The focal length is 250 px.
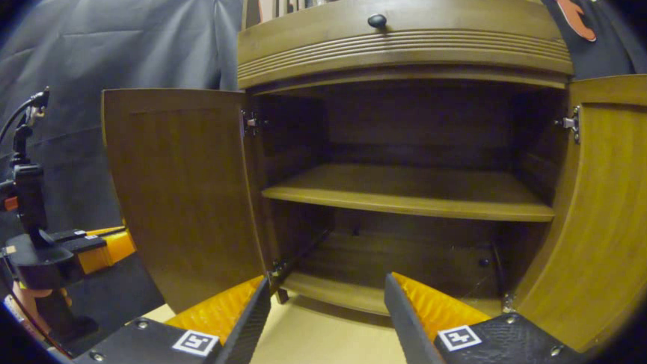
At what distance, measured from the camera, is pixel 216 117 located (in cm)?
11.0

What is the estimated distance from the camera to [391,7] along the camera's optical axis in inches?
2.83

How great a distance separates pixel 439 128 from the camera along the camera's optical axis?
0.548 ft

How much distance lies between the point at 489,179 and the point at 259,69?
6.19 inches

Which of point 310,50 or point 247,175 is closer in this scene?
point 310,50

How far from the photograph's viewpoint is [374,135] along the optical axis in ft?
0.644

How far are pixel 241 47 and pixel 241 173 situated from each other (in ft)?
0.280

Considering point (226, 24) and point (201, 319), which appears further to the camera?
point (226, 24)

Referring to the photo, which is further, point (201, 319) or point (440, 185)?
point (440, 185)

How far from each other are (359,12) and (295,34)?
0.113 feet

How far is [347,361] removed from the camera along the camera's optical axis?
0.389 feet

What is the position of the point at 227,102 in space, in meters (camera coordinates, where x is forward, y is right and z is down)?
(0.113, -0.051, -0.048)

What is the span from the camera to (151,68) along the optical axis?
18.8 centimetres

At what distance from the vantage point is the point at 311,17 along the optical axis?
90 mm

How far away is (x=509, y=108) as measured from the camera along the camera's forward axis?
0.433ft

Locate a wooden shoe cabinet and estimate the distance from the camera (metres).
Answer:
[405,40], 0.074 metres

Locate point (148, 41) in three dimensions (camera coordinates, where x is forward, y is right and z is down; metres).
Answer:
(0.172, -0.203, -0.184)
